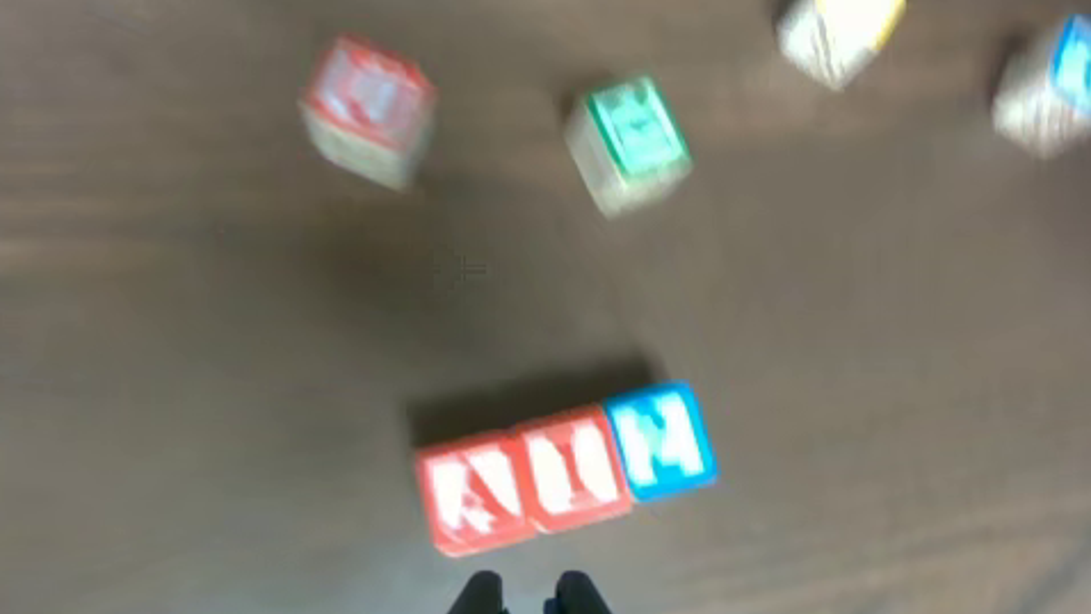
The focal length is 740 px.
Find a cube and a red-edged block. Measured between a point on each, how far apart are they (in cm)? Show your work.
Cube: pixel (370, 92), depth ~ 24.1 cm
Red-edged block: pixel (574, 480), depth ~ 22.7 cm
Offset in the image plane ~ 14.0 cm
Depth offset = 24.1 - 22.7 = 1.4 cm
Straight-line distance = sqrt(offset in the image plane**2 + depth offset**2) = sqrt(14.0**2 + 1.4**2) = 14.1 cm
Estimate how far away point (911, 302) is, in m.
0.291
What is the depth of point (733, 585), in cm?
25.9
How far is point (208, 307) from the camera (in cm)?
24.9
